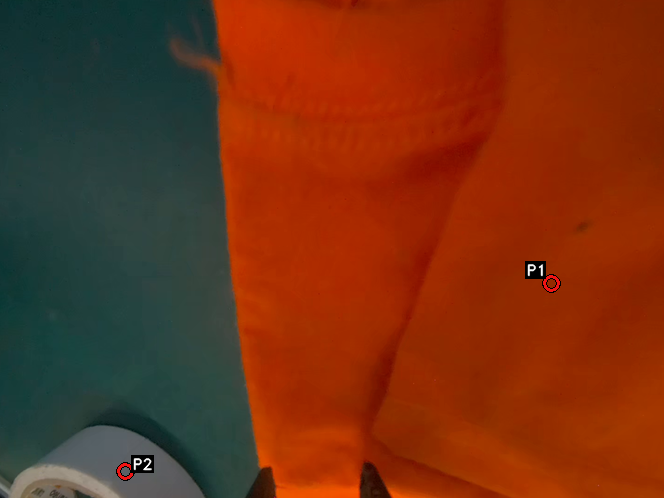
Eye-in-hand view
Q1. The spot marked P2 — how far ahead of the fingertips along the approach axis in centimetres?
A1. Approx. 2.6 cm

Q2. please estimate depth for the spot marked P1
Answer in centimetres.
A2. Approx. 7.2 cm

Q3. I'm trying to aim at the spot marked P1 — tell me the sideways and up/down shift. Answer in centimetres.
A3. Right 5.5 cm / up 5.5 cm

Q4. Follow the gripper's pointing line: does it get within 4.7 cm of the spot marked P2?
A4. No

